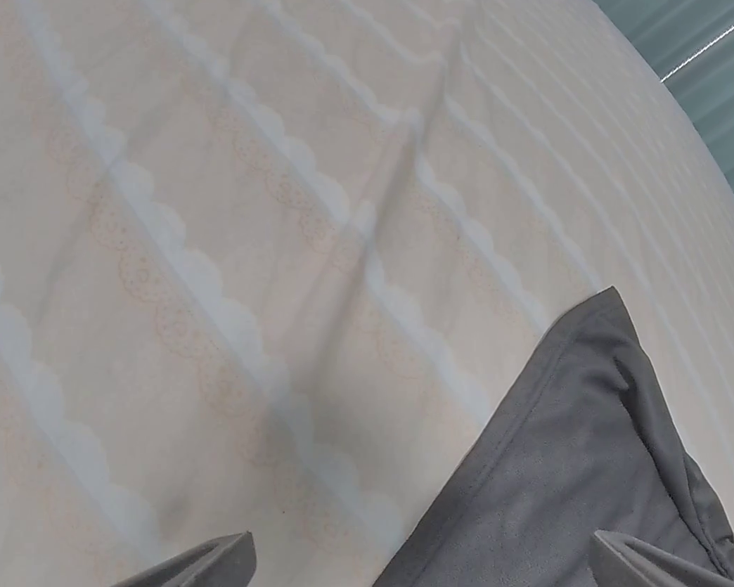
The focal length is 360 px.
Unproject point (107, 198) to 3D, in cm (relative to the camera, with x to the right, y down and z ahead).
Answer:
(-11.5, -4.5, 14.7)

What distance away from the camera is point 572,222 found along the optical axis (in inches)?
10.36

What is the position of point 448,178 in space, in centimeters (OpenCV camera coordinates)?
(4.9, -7.4, 22.5)

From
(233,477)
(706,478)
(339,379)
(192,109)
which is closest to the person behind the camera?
(233,477)

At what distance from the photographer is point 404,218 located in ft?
0.654

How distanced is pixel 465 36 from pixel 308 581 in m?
0.435

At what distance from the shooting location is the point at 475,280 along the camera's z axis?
7.96 inches

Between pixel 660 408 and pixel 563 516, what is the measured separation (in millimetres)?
129

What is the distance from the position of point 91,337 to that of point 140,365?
23 millimetres

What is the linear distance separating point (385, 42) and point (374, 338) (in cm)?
23.5

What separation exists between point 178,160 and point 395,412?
0.511 feet

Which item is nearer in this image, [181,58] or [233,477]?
[233,477]

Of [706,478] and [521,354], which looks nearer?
[521,354]

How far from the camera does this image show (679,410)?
0.790 feet

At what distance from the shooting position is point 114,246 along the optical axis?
14.1cm

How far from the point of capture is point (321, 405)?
0.481ft

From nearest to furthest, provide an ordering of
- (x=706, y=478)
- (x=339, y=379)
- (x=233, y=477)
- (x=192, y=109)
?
(x=233, y=477), (x=339, y=379), (x=192, y=109), (x=706, y=478)

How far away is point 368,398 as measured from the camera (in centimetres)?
15.5

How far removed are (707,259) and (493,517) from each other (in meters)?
0.530

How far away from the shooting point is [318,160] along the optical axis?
0.193 m

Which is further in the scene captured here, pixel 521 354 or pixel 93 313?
pixel 521 354

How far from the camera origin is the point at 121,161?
0.156 m

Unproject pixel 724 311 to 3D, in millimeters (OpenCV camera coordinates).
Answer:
(500, 2, 371)
